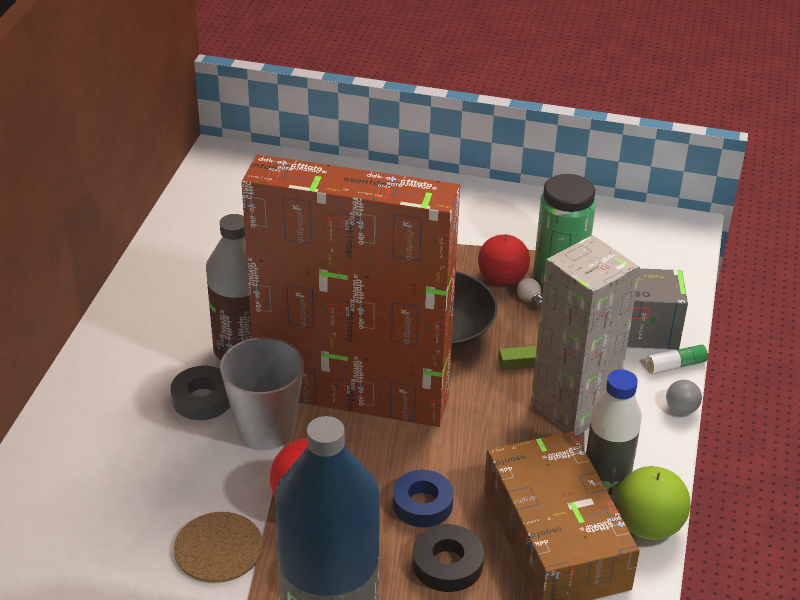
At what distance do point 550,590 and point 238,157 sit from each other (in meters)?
0.86

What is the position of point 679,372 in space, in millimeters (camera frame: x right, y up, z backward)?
(328, -85, -1648)

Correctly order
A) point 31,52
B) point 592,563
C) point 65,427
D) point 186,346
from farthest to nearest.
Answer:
point 186,346 → point 65,427 → point 31,52 → point 592,563

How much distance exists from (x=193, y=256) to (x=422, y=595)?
23.97 inches

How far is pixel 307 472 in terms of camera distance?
1.14 metres

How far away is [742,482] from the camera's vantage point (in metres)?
2.71

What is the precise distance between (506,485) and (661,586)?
18.4 centimetres

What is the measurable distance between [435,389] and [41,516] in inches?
17.20

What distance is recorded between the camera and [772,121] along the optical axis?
145.65 inches

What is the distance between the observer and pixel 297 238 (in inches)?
56.83

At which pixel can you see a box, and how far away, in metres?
(355, 282), 1.463 metres

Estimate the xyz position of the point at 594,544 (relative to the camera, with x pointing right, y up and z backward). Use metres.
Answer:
(0.189, -0.237, -1.365)

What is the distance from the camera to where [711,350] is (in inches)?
118.19

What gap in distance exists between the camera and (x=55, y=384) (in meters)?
1.61

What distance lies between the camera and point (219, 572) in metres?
1.40

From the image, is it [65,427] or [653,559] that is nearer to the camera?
[653,559]

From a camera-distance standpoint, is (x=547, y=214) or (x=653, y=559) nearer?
(x=653, y=559)

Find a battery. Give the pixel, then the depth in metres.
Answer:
[677,358], 1.640 metres

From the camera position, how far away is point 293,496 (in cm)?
115.1
